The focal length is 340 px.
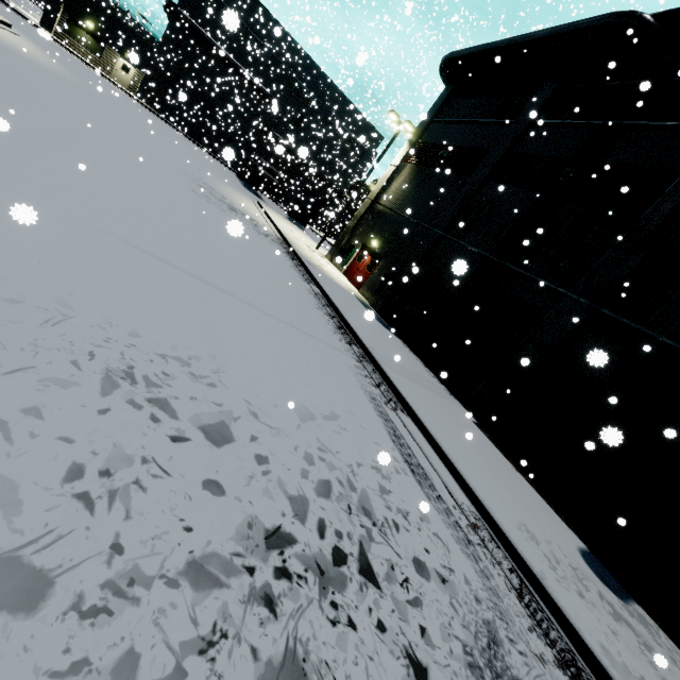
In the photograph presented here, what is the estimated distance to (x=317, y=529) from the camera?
3373 mm

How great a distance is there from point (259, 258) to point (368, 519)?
9620 millimetres

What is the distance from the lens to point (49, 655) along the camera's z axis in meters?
1.65

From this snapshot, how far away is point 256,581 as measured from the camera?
2568 mm

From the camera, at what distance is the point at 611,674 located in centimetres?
411

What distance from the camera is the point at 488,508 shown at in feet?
19.1

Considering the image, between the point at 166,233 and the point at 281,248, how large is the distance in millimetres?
9145

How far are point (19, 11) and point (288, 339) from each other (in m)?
44.9

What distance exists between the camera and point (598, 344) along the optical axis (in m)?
9.73

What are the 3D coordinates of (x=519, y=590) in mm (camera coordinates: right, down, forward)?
(2503, 3499, 4754)

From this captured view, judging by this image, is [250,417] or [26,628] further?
[250,417]

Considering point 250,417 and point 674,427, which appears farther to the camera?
point 674,427

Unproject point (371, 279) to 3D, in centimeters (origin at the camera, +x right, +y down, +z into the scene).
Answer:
(179, -343, 1941)

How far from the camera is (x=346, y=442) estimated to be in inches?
203

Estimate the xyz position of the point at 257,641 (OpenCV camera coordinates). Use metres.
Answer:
(-0.54, 1.99, 2.25)

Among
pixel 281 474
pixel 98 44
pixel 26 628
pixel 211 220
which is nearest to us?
pixel 26 628

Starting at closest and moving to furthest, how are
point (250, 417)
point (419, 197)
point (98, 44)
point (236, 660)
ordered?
point (236, 660) < point (250, 417) < point (419, 197) < point (98, 44)

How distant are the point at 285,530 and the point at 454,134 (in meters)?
21.8

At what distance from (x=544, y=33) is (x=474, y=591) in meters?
20.4

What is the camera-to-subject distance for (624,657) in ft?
15.3

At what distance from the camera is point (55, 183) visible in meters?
6.10

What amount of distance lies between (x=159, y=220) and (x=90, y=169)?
1.90 meters

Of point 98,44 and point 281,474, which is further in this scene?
point 98,44
